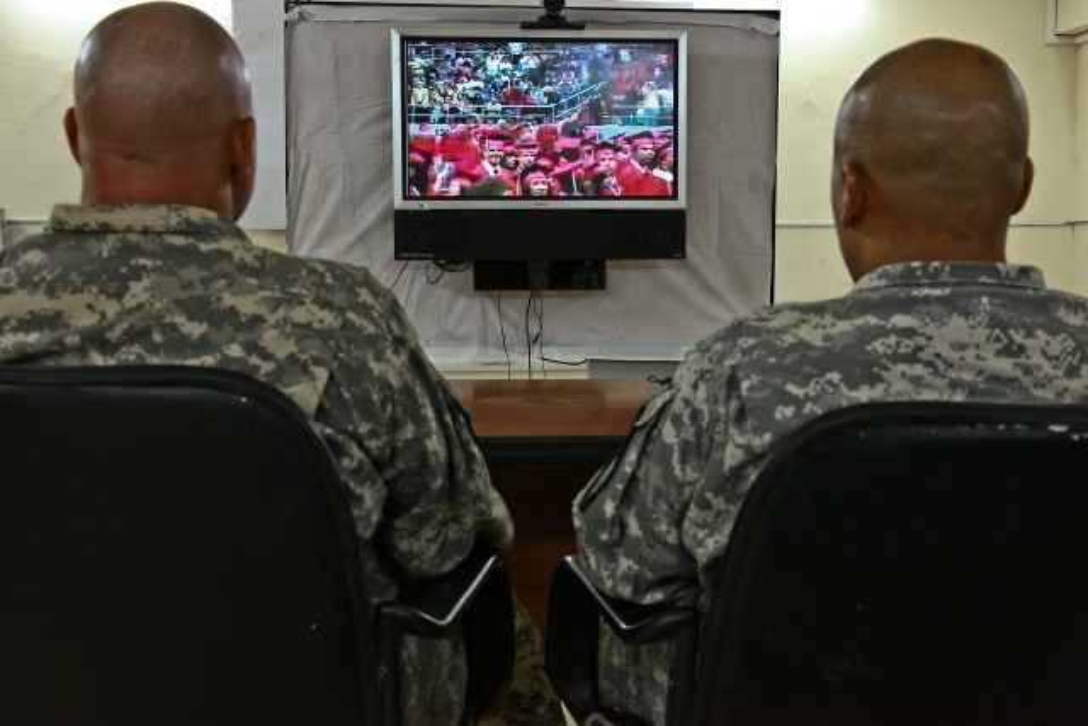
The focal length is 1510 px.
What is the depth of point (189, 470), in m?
1.19
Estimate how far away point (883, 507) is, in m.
1.19
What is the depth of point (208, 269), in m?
1.28
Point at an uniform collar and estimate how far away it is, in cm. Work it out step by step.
Location: (951, 274)
Endpoints: (854, 284), (1041, 274)
Apparent size = √((1041 − 854)² + (284 − 274)²) = 187 px
True size ≈ 16.0 cm
Distance = focal length × true size / apparent size = 1510 × 16.0 / 187 = 129.2 cm
